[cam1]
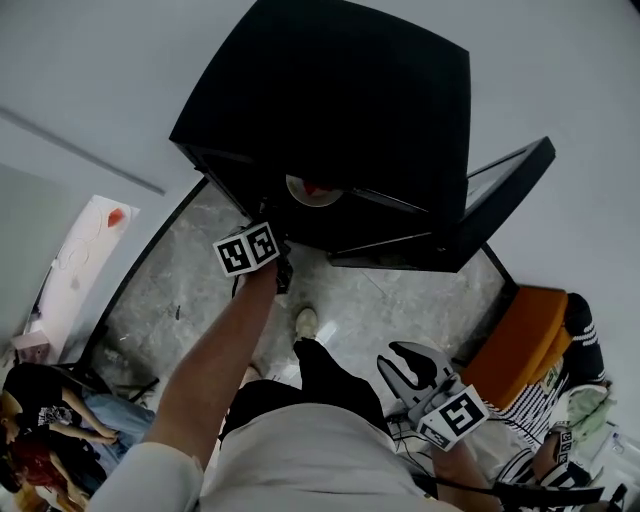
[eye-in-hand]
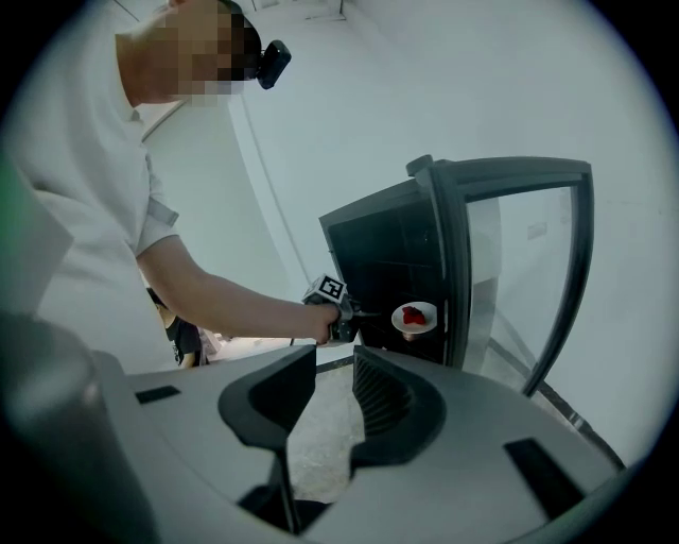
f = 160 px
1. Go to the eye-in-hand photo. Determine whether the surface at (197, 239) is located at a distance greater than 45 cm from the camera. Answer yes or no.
Yes.
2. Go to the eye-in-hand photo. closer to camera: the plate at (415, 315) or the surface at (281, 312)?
The surface at (281, 312).
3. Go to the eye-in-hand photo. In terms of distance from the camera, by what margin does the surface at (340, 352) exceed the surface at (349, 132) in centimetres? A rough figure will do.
Around 41 cm.
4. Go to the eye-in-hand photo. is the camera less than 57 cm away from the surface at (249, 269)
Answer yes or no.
No.
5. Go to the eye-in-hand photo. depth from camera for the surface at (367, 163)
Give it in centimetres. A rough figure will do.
Around 79 cm.
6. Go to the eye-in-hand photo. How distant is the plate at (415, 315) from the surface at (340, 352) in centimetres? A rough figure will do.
Around 87 cm.
